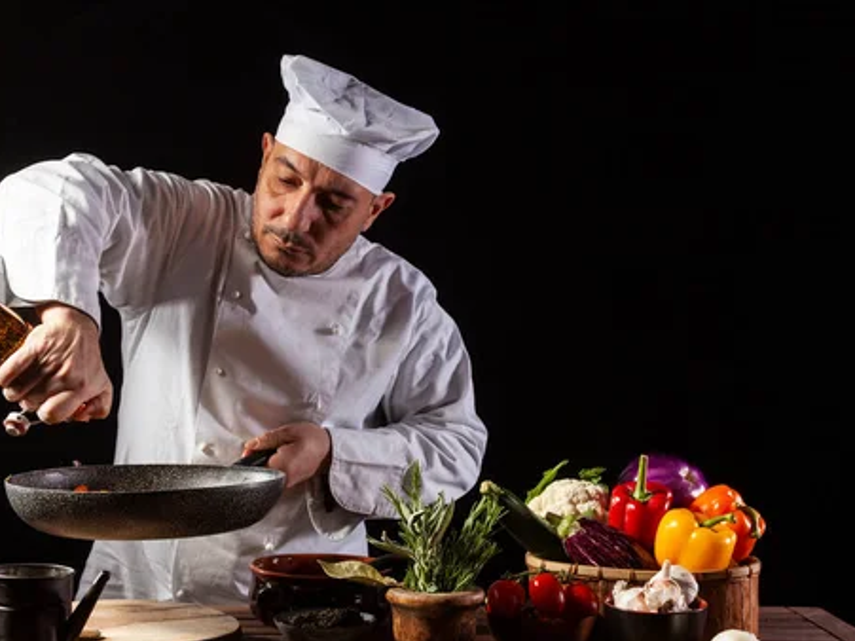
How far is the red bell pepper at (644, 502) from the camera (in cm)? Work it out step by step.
Endpoints: (649, 456), (607, 523)
Physical size ≈ 14.2 cm
Size in the image = √((649 − 607)² + (523 − 456)²) = 79 px
Focal length ≈ 1390 px
Depth = focal length × physical size / size in the image = 1390 × 14.2 / 79 = 249.8 cm
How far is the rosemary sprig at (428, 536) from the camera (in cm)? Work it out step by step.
Endpoints: (387, 497), (498, 544)
Physical size ≈ 19.3 cm
Size in the image = √((498 − 387)² + (544 − 497)²) = 121 px
Depth = focal length × physical size / size in the image = 1390 × 19.3 / 121 = 221.7 cm
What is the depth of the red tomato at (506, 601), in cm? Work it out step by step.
Endpoints: (486, 598), (526, 598)
Physical size ≈ 6.5 cm
Size in the image = 526 − 486 = 40 px
Depth = focal length × physical size / size in the image = 1390 × 6.5 / 40 = 225.9 cm
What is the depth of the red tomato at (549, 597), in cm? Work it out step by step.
Endpoints: (546, 572), (546, 615)
Physical size ≈ 6.9 cm
Size in the image = 615 − 572 = 43 px
Depth = focal length × physical size / size in the image = 1390 × 6.9 / 43 = 223.0 cm
